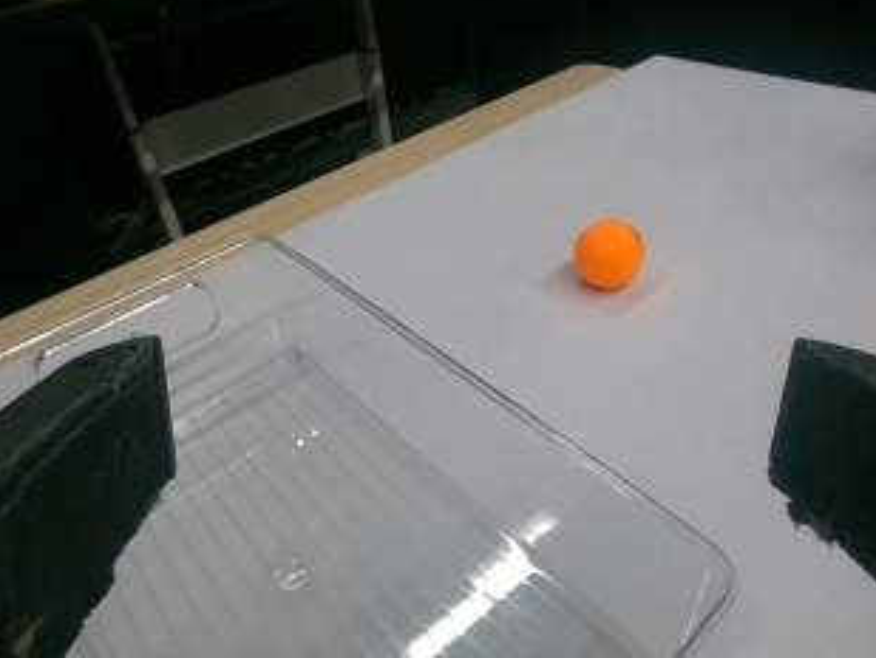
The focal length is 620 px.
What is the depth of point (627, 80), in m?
0.681
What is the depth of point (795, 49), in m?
0.735
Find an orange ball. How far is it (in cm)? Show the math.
Location: (610, 251)
Edge pixels: (574, 253), (642, 253)
Size in pixels = 642 - 574 = 68 px
Physical size ~ 3.9 cm
Depth = focal length * physical size / size in pixels = 620 * 3.9 / 68 = 35.6 cm
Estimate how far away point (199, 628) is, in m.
0.238
